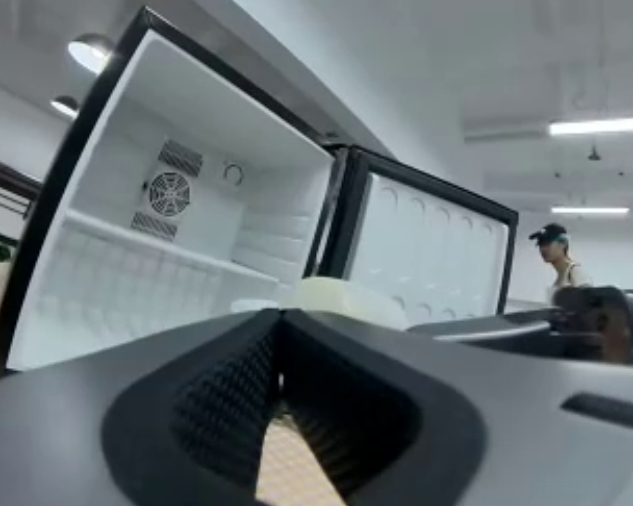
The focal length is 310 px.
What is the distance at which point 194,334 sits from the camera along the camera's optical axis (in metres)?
0.09

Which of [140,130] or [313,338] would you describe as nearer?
[313,338]

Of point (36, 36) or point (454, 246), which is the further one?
point (36, 36)

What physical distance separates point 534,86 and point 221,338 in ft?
12.37

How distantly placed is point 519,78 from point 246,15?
2.78m

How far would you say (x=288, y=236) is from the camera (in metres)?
0.56

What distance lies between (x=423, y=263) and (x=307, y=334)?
507 millimetres

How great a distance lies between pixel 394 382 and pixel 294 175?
545mm

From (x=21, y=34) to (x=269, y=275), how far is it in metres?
4.32

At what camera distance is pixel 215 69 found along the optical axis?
34.5cm

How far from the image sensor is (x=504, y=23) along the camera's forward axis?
201.9cm

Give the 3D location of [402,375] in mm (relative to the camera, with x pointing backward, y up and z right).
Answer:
(-79, -30, 21)

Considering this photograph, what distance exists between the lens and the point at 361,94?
7.157 ft

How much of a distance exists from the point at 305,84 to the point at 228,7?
73.7cm

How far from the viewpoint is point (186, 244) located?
0.58m

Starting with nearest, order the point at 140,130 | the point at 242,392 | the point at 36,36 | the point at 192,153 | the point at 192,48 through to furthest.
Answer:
the point at 242,392
the point at 192,48
the point at 140,130
the point at 192,153
the point at 36,36

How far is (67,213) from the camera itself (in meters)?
0.29

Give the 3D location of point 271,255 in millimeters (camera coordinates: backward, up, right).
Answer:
(-580, -5, -81)

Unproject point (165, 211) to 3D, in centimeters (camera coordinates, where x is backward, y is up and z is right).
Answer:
(-53.6, 6.7, -27.6)

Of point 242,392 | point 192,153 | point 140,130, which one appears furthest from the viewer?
point 192,153

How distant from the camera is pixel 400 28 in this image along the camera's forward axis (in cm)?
221.0

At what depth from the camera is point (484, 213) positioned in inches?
24.31
